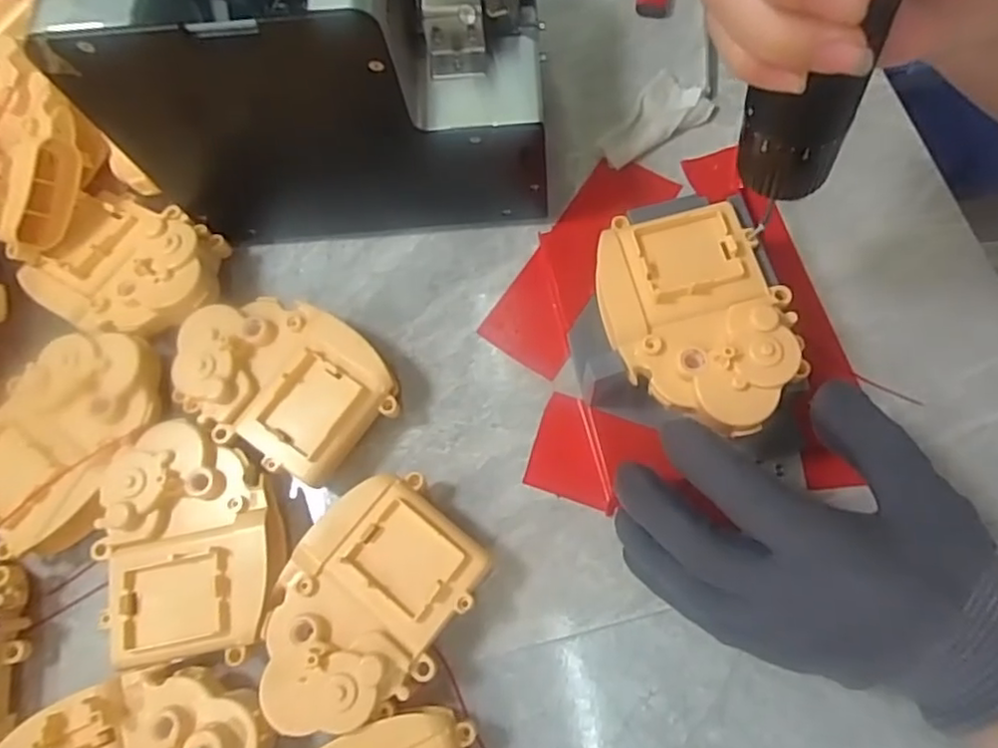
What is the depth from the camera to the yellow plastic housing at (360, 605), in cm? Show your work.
Opposite edges: (420, 477), (278, 733)
Real size across the view ≈ 12.3 cm
Size in the image = sqrt((420 - 278)^2 + (733 - 477)^2) = 293 px
Focal length ≈ 650 px
Distance = focal length * real size / size in the image = 650 * 12.3 / 293 = 27.3 cm
